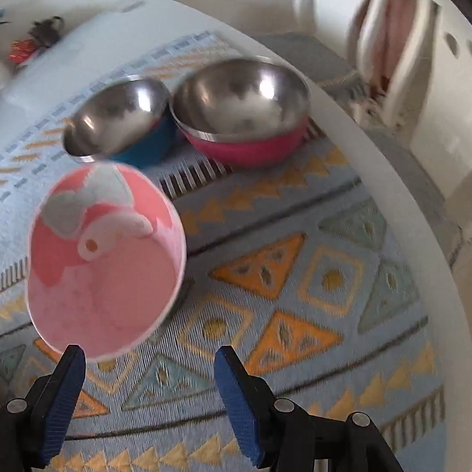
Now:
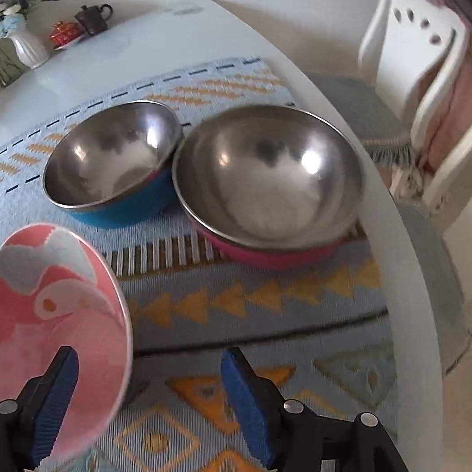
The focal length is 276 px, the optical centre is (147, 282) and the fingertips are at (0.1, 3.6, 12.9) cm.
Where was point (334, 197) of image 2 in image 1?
[290, 106]
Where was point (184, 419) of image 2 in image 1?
[232, 298]
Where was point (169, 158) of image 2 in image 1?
[165, 109]
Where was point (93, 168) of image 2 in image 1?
[103, 135]
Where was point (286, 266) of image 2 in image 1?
[272, 155]
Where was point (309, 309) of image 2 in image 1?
[300, 191]
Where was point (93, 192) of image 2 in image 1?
[107, 151]
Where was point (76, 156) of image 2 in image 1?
[87, 126]
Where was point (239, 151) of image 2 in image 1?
[216, 92]
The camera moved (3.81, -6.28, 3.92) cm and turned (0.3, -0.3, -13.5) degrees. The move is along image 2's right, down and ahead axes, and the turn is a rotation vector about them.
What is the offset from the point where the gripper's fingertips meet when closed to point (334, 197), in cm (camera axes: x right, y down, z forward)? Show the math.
Same point in image 1: (290, 106)
Lens distortion: too large to triangulate
Depth by eye ≈ 12.8 cm
Right of the camera ≈ 10.9 cm
Down from the camera ≈ -4.9 cm
From the fingertips = (right, down, depth) − fingertips = (10.9, -4.9, 12.8) − (0.1, 3.6, 12.9) = (10.8, -8.5, -0.1) cm
If I closed now, would that point be between the fingertips? no
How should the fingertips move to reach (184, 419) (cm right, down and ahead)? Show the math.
Same point in image 1: (232, 298)
Lens distortion: too large to triangulate
Depth by eye ≈ 16.7 cm
Right of the camera ≈ 2.4 cm
Down from the camera ≈ 9.1 cm
From the fingertips = (right, down, depth) − fingertips = (2.4, 9.1, 16.7) − (0.1, 3.6, 12.9) = (2.3, 5.5, 3.8) cm
If I closed now, would that point be between the fingertips? no
